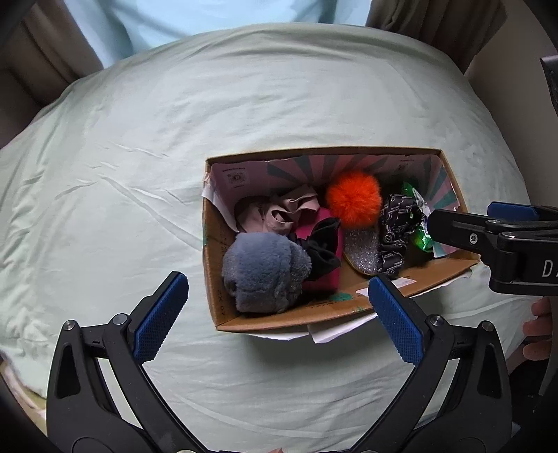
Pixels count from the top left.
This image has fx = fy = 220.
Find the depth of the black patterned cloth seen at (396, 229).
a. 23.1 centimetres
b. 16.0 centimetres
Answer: a
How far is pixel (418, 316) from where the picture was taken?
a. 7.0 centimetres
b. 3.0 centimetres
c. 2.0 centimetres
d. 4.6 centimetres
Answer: a
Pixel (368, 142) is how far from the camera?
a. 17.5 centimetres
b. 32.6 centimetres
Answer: b
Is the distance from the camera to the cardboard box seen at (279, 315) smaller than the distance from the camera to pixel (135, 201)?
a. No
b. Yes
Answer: b
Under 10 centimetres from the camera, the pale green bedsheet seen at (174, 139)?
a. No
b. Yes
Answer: a
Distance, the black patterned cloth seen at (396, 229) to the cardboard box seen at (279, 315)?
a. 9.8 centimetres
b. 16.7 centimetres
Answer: b
